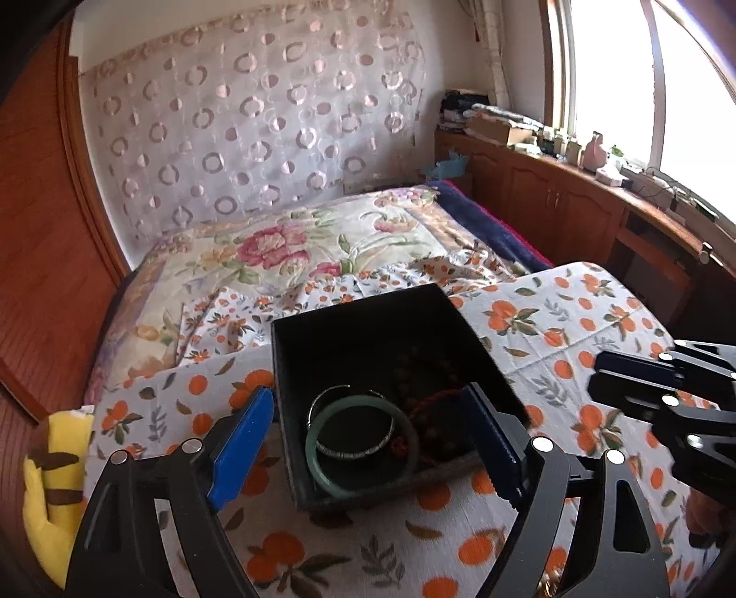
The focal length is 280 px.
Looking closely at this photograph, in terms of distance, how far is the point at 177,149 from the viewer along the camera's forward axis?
129.7cm

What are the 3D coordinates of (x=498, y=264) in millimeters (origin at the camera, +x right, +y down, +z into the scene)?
(398, -149, 787)

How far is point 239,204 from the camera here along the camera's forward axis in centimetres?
171.7

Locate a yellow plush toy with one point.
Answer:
[51, 488]

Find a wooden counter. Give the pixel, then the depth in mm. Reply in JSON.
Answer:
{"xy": [598, 216], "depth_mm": 906}

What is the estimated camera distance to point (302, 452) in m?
0.154

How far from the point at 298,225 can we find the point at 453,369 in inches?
39.35

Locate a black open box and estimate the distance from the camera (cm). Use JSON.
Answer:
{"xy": [295, 350], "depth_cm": 20.3}

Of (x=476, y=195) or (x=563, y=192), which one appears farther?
(x=476, y=195)

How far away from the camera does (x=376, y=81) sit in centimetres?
143.7

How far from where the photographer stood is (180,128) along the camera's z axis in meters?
1.212

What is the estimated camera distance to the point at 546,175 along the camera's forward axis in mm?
1112

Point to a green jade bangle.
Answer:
[322,479]

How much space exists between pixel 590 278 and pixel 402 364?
0.989 ft

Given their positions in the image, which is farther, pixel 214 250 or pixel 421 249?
pixel 214 250

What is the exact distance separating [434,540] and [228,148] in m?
2.017

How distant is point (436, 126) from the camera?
1.788 m

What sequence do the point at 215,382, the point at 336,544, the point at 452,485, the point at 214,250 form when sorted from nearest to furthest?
1. the point at 336,544
2. the point at 452,485
3. the point at 215,382
4. the point at 214,250

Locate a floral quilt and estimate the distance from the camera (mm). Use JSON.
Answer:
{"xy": [285, 249], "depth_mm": 938}

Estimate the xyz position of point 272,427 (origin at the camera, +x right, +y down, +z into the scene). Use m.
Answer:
(-0.072, 0.086, 0.193)

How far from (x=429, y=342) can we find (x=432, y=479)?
11.5cm

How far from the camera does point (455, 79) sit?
153.3 cm

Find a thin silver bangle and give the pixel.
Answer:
(354, 456)
